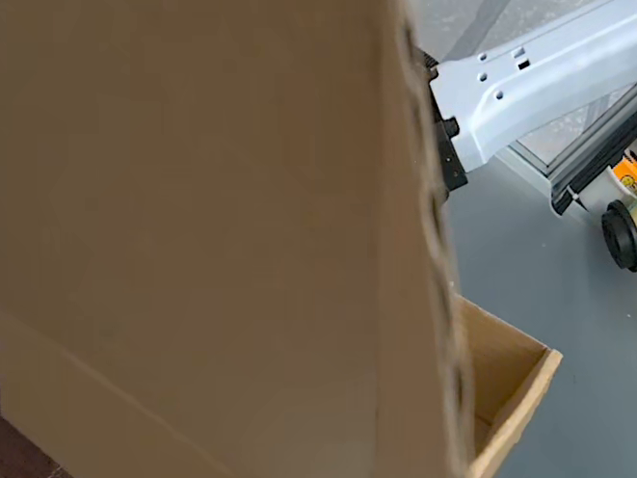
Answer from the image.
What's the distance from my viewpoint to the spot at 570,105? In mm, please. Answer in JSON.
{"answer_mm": 445}
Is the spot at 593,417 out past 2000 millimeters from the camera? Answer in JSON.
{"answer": false}
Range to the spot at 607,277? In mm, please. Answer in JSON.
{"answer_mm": 780}
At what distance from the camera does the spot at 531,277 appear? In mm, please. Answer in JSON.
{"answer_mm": 689}
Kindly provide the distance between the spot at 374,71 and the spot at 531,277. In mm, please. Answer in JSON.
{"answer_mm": 677}
